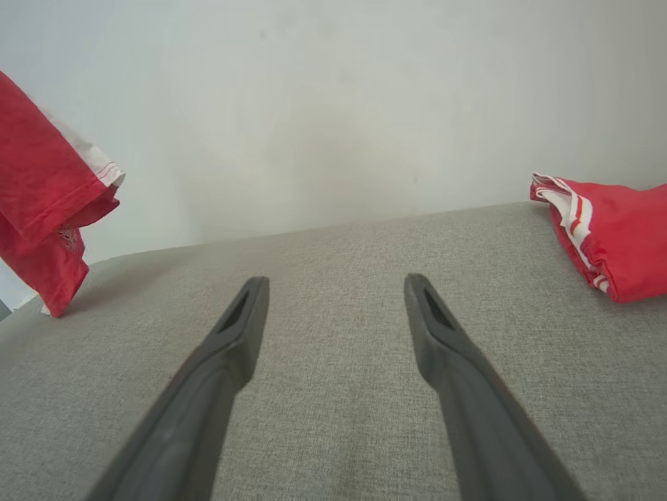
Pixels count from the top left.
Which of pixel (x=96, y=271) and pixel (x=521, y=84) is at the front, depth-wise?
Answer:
Pixel (x=521, y=84).
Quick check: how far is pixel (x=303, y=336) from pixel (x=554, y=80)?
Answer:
435mm.
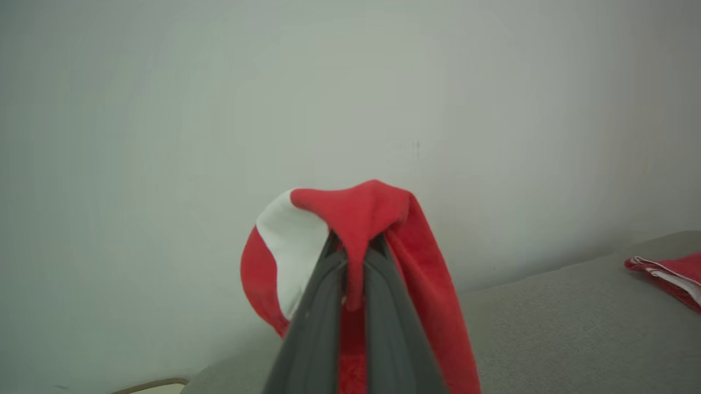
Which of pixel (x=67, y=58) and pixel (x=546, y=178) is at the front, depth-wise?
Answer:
Pixel (x=67, y=58).
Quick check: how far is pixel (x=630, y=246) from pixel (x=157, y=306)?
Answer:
1031mm.
